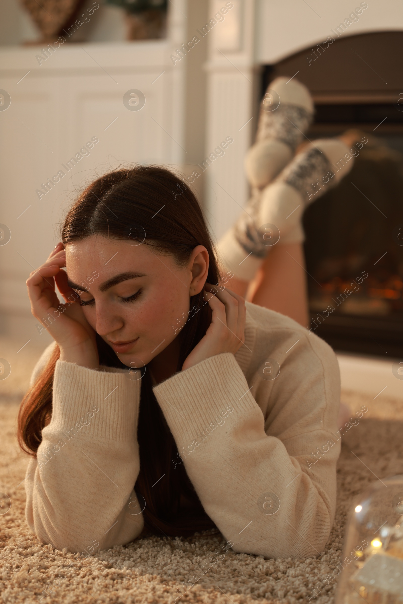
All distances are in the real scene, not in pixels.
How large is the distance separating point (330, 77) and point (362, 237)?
594mm

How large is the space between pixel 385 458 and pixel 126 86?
189cm

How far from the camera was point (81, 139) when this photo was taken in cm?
267

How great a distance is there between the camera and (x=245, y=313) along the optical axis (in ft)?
3.04

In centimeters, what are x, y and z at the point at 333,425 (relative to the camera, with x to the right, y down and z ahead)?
(20, 19, 92)

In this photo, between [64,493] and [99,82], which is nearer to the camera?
[64,493]

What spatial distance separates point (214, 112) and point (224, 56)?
21 cm

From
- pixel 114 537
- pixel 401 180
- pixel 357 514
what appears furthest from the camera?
pixel 401 180

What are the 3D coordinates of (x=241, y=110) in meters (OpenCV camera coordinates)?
(0.16, -0.74, 2.31)

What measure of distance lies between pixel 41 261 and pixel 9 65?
3.00 ft

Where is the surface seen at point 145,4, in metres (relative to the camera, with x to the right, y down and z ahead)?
(-0.24, -1.30, 2.59)

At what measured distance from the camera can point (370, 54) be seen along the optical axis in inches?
80.5

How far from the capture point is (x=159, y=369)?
40.0 inches

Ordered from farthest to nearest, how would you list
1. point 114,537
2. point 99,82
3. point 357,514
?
point 99,82, point 114,537, point 357,514

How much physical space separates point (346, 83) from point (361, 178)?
1.13 ft

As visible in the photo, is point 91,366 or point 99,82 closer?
point 91,366

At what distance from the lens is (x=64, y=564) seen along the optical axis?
82cm

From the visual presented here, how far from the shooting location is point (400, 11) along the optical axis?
197 centimetres

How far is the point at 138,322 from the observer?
84 cm

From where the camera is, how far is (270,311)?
1.07 meters

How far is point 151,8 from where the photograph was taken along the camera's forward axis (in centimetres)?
261

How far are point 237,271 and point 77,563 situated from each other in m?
0.89
